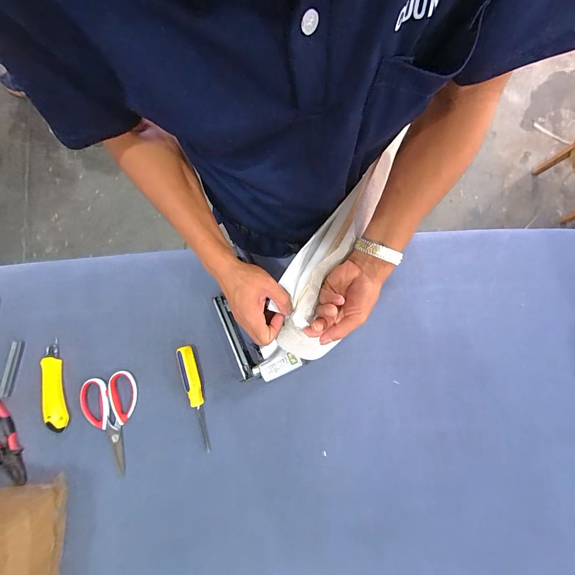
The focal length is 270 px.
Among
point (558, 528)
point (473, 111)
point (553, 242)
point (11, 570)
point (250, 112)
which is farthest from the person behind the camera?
point (553, 242)

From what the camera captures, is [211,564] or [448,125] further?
[211,564]

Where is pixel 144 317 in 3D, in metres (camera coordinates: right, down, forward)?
(-0.293, 0.061, 0.548)

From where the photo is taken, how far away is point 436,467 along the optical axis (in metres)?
0.499

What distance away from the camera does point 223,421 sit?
1.672 feet

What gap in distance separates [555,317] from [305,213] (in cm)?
61.1

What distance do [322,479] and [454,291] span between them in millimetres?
468

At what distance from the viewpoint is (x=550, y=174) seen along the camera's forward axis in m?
1.524

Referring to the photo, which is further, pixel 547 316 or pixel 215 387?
pixel 547 316

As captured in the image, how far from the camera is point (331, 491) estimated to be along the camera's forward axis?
50.2 cm

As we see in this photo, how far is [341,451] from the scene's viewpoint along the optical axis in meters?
0.507

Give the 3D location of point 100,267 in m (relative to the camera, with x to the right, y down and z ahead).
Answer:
(-0.400, -0.043, 0.572)

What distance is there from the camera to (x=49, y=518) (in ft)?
1.448

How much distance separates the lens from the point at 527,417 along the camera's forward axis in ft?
1.752

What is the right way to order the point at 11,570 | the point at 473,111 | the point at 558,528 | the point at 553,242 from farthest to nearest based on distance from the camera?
the point at 553,242
the point at 558,528
the point at 11,570
the point at 473,111

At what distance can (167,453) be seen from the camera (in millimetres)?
501

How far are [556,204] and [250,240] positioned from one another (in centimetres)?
189.1

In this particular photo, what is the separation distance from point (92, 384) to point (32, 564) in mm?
259

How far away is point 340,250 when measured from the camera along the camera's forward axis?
369mm

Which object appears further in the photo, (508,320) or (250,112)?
(508,320)

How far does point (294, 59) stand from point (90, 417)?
0.632 metres

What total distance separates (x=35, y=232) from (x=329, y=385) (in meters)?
1.598

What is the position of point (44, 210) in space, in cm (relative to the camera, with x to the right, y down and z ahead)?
(-121.9, -38.9, 134.0)
